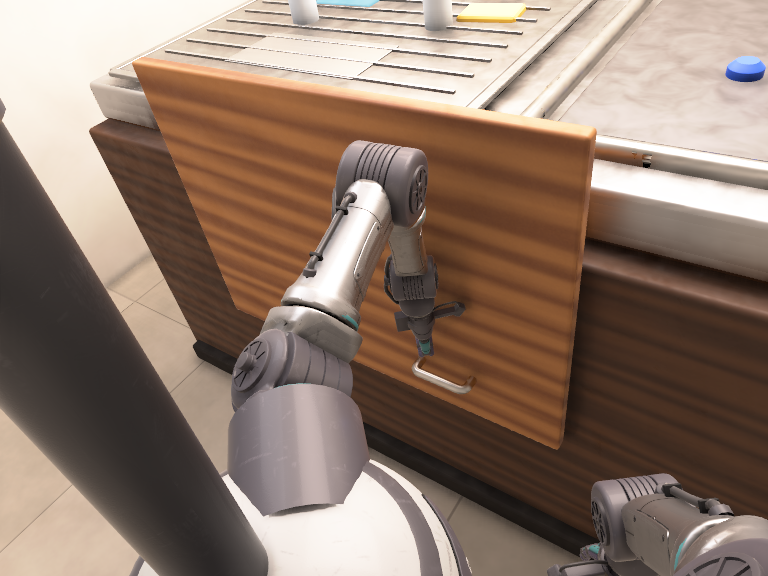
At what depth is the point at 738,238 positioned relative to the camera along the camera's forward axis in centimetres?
69.2

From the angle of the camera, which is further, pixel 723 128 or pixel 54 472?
pixel 54 472

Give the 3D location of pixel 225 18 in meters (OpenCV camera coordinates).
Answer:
(-0.397, -0.675, 1.479)

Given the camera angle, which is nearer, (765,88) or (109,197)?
(765,88)

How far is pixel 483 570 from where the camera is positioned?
4.093ft

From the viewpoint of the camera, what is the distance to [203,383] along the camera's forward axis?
175.3 centimetres

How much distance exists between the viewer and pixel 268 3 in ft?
4.990

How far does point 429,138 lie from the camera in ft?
2.446

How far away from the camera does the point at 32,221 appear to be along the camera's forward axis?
0.179 metres

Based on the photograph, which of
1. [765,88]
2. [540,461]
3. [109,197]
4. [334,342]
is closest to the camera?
[334,342]

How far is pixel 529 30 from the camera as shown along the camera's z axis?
3.731 feet

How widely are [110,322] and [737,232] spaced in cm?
70.2

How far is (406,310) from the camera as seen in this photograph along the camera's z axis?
2.785 ft

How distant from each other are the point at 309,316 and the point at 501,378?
55.1 centimetres

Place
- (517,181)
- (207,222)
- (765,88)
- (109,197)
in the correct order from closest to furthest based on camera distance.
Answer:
(517,181) < (765,88) < (207,222) < (109,197)

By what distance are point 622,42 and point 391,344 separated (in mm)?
698

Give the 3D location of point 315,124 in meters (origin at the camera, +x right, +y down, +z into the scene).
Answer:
(-0.099, -0.235, 0.849)

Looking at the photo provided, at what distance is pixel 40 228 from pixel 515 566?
128.2cm

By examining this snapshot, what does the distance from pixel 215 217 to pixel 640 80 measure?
812 millimetres

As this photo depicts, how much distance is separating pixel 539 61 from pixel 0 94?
1.533m

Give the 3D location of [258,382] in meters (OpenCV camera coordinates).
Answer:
(-0.104, 0.078, 0.489)

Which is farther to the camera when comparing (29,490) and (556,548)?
(29,490)

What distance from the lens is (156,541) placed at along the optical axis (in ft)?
0.893
